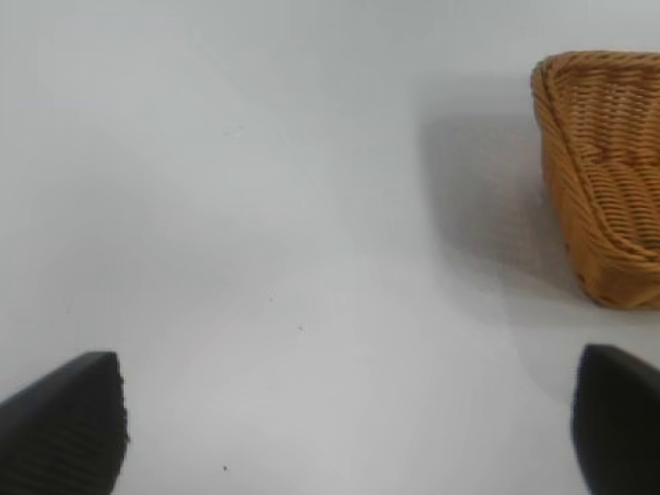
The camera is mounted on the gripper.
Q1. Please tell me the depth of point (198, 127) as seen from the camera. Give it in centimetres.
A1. 54.1

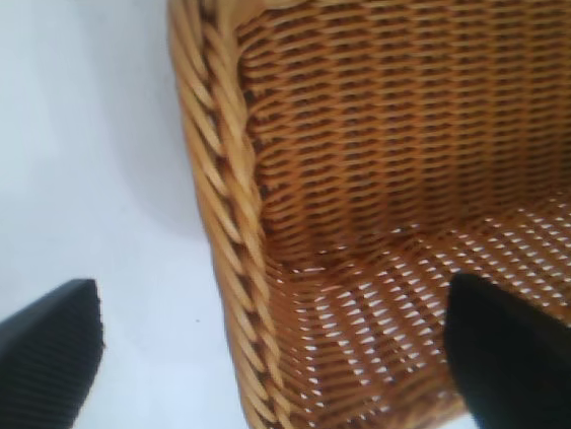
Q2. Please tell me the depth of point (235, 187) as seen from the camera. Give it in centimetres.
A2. 13.7

